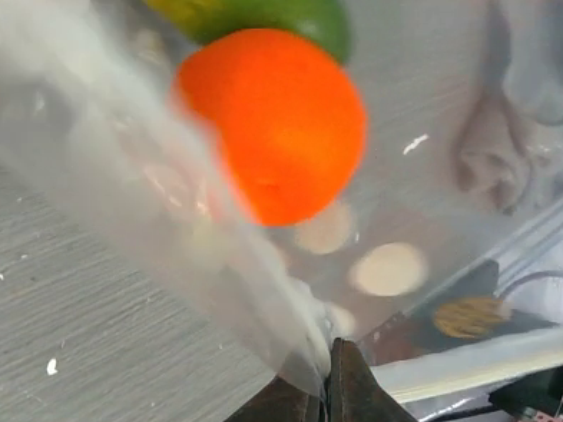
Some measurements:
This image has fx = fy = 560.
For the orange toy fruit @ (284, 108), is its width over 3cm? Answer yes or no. yes
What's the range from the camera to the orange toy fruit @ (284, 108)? 191mm
